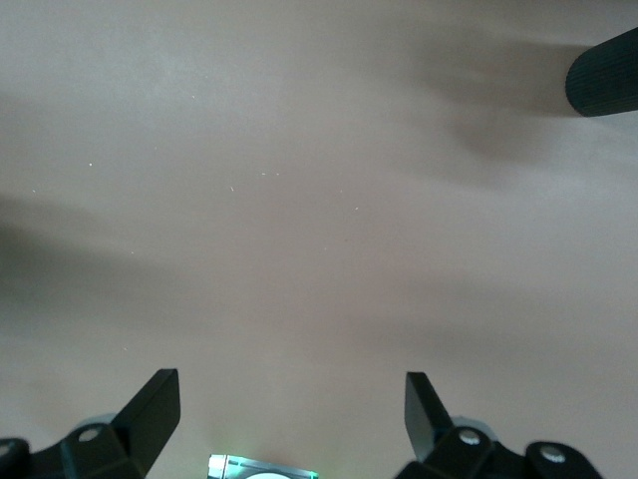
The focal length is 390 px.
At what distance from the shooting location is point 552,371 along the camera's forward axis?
0.64 m

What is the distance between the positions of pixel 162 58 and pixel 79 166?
8.22 inches

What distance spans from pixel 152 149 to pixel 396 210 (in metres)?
0.38

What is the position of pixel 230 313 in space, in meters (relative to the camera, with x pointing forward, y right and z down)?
(0.633, -0.149, 0.119)

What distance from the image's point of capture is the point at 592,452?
676mm

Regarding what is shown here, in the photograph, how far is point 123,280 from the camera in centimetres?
62.4

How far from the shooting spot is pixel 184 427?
2.236 feet

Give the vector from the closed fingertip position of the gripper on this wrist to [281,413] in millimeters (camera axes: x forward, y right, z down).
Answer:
(508, -59, 242)

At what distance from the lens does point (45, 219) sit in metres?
0.60

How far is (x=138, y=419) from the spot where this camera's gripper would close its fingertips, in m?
0.07

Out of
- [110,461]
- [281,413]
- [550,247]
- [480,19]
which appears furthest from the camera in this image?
[281,413]

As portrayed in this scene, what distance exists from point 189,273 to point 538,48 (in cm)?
61.6

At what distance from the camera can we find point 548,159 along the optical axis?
0.57m

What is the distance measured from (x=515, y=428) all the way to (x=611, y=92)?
0.55 meters

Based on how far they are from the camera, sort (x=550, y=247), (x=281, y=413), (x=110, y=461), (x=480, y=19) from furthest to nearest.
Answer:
(x=281, y=413) → (x=550, y=247) → (x=480, y=19) → (x=110, y=461)

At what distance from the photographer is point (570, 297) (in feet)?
2.02

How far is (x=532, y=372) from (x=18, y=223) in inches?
34.46

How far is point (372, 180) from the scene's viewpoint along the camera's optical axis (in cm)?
58.3

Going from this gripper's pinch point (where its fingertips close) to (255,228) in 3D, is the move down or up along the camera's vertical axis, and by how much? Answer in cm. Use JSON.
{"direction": "up", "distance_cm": 8.0}

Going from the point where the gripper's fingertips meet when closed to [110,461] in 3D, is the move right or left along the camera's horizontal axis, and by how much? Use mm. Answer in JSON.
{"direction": "left", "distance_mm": 43}

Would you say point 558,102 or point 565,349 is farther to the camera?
point 565,349

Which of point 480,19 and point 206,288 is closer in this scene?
point 480,19

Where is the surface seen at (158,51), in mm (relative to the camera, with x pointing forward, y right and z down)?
(548, -234, -272)

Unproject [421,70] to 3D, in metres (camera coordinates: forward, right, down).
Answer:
(0.548, 0.142, -0.244)

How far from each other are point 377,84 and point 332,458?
634 mm

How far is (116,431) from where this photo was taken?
4.48 inches

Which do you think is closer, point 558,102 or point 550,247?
point 558,102
